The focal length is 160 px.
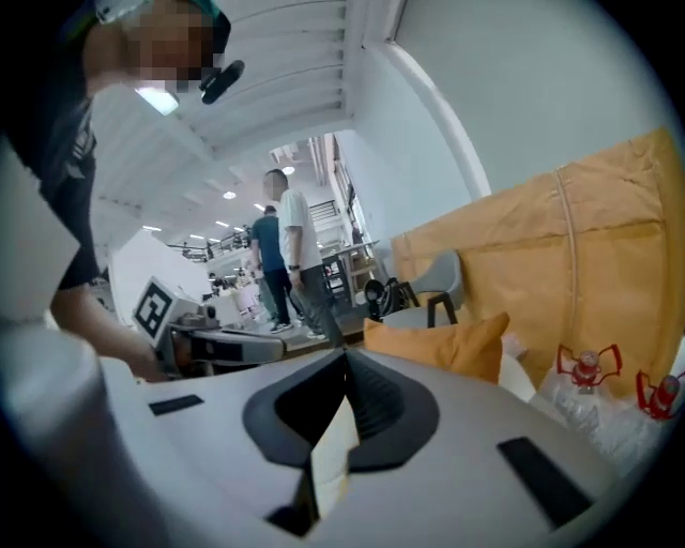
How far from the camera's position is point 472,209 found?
2.136 feet

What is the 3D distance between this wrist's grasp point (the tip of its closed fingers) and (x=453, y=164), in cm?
104.8

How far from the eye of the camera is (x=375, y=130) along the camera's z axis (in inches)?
54.64

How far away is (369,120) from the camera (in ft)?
4.564

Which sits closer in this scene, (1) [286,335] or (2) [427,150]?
(2) [427,150]

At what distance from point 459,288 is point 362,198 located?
99.66 inches

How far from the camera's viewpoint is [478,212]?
616 mm

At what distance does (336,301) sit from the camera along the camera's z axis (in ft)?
8.751

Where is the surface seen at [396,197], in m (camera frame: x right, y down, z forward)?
(0.526, -0.712, 1.533)

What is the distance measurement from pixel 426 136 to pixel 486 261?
33.11 inches

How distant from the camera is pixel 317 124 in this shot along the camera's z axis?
1708 millimetres

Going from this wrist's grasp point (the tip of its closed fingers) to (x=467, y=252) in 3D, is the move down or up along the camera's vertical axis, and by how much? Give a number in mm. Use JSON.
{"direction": "up", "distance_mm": 134}

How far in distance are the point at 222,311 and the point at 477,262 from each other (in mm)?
3566

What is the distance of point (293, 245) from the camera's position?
1219 mm

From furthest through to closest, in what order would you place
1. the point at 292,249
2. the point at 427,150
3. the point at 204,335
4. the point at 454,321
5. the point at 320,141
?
the point at 320,141
the point at 292,249
the point at 427,150
the point at 454,321
the point at 204,335

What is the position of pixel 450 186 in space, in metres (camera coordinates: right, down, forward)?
(0.619, -0.472, 0.792)

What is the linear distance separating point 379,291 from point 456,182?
1.418 m

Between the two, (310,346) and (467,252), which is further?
(310,346)

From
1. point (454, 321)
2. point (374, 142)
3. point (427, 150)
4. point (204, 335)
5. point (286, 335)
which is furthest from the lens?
point (286, 335)

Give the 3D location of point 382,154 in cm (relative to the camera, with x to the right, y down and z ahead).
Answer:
(39.4, -118.4, 147.2)

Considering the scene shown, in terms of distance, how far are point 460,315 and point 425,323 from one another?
343mm

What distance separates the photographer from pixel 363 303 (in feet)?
6.883

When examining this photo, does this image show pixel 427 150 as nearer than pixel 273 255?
Yes

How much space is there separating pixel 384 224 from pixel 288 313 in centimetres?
176.9

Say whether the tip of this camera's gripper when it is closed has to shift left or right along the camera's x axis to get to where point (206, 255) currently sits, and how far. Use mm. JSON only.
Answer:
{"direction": "left", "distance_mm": 5243}

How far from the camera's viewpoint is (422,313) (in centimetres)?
99.5

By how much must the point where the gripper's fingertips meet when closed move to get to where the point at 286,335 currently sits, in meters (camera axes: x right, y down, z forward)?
(-0.737, 0.817, 1.753)
